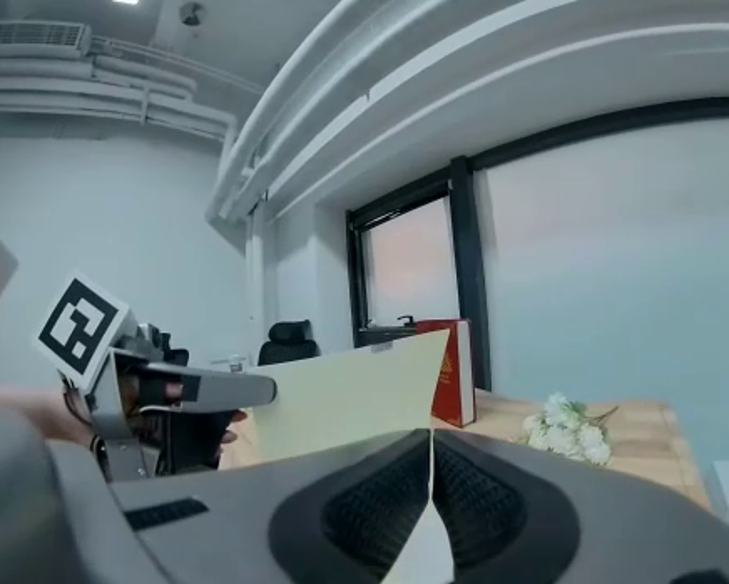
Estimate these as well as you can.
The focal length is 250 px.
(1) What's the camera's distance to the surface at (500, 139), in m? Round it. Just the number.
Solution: 0.96
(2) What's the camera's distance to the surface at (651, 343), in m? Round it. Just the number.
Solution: 0.54
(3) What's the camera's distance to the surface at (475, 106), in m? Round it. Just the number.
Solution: 0.81
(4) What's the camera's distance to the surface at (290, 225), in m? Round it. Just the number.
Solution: 2.06
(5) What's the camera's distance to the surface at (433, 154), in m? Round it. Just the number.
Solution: 1.14
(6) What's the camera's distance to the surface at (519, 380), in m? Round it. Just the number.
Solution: 0.99
